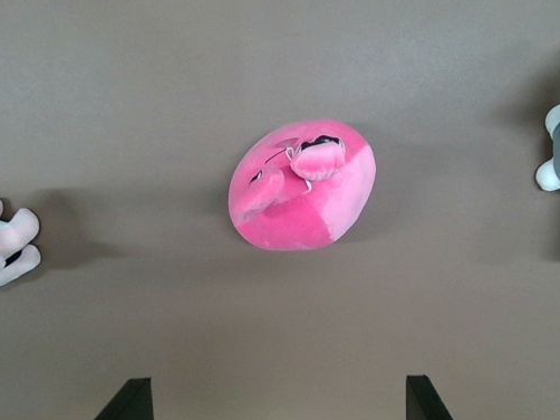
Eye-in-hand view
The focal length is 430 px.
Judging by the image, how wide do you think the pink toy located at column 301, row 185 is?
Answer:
It measures about 16.7 cm.
